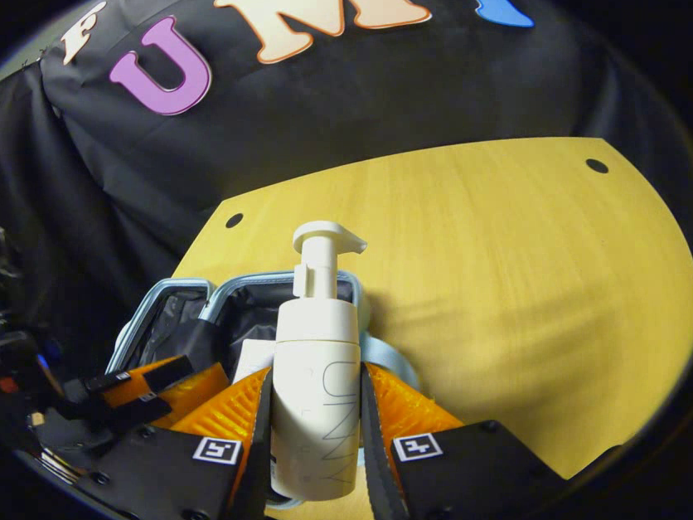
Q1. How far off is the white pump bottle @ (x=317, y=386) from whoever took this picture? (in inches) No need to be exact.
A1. 4

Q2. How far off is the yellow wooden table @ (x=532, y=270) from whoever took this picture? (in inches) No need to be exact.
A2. 11

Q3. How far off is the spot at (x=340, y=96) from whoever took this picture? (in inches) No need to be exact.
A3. 19

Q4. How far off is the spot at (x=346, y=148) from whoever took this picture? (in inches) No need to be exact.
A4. 24

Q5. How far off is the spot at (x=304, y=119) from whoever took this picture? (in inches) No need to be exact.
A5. 21

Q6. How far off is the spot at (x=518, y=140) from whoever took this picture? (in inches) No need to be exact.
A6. 19

